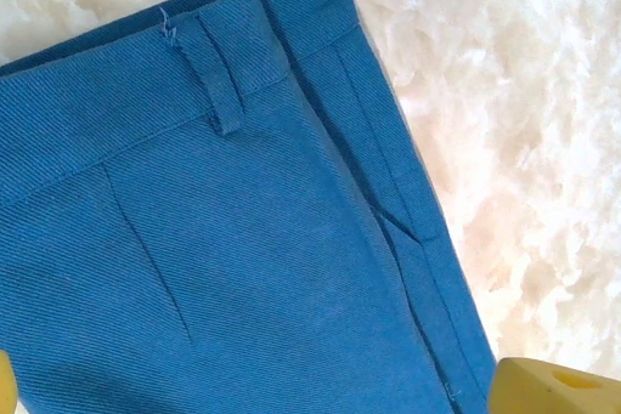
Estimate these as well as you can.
Am I to the right of the waistband at (112, 102), meaning I should slide left?
yes
How far ahead along the tool axis is the waistband at (112, 102) from the TCP (cm)?
about 12.4 cm
